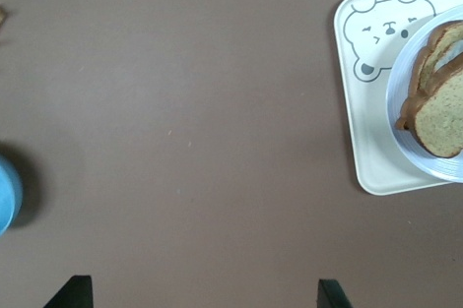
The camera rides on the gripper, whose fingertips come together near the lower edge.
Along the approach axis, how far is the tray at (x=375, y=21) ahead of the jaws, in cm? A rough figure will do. 34 cm.
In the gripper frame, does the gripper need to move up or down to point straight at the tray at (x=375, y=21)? Up.
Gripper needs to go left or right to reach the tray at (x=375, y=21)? Right.
